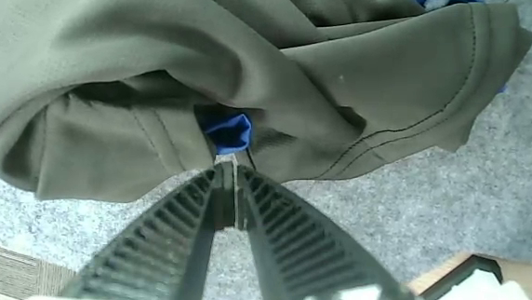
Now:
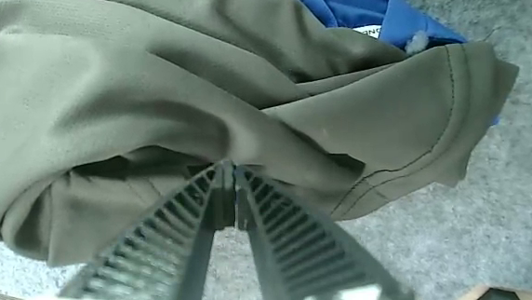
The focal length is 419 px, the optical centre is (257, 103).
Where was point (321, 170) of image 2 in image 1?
[327, 123]
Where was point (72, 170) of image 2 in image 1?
[72, 93]
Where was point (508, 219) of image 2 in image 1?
[500, 188]
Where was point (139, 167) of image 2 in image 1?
[145, 98]
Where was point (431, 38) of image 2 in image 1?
out of view
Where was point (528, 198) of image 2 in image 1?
[522, 170]
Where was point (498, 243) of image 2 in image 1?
[488, 211]
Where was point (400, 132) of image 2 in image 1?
[415, 88]
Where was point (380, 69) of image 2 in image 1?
[401, 20]
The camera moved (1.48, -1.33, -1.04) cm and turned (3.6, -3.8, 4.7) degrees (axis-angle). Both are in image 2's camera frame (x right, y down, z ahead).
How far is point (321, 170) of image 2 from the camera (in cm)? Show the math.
Match in image 1: (327, 123)
Lens distortion: small
Corrected for the turn = (327, 123) rotated by (-3.6, 3.8, -4.7) degrees = (359, 143)
Parallax in x = 359 − 321 = 38 px
Pixels from centre = 359 − 257 = 102 px
Depth = (focal length × move right − pixels from centre × move ahead) ÷ parallax = (419 × 1.48 − 102 × (-1.04)) ÷ 38 = (620.12 − (-106.08)) ÷ 38 = 726.2 ÷ 38 = 19.1 cm
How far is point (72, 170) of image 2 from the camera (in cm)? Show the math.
Match in image 1: (72, 93)
Lens distortion: small
Corrected for the turn = (72, 93) rotated by (-3.6, 3.8, -4.7) degrees = (105, 133)
Parallax in y = 133 − 170 = -37 px
Pixels from centre = 133 − 103 = 30 px
Depth = (focal length × move down − pixels from centre × move ahead) ÷ parallax = (419 × (-1.33) − 30 × (-1.04)) ÷ (-37) = (-557.27 − (-31.2)) ÷ (-37) = -526.07 ÷ (-37) = 14.2 cm
